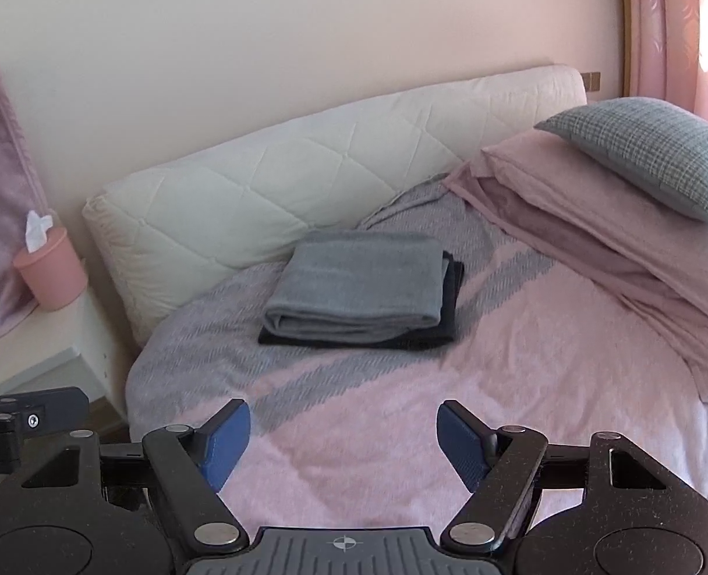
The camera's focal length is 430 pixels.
- Is the spot at (188,456) less than 5 centimeters away from where the picture was taken?
Options: No | Yes
- No
- Is distance camera to the spot at (5,166) smaller than 200 centimeters?
Options: Yes | No
- Yes
- For this image, determine the depth of the spot at (357,368).
Options: 118.5 centimeters | 228.0 centimeters | 61.6 centimeters | 438.5 centimeters
- 61.6 centimeters
- From this vantage point, how far off is the spot at (278,237)?
Options: 127.2 centimeters | 90.1 centimeters | 179.5 centimeters | 63.9 centimeters
- 90.1 centimeters
- Now determine: the spot at (276,356) or the spot at (474,442), which is farther from the camera?
Options: the spot at (276,356) | the spot at (474,442)
- the spot at (276,356)
- How far from the camera would you say the spot at (611,421) is?
Options: 49.3 centimeters | 73.5 centimeters
- 49.3 centimeters
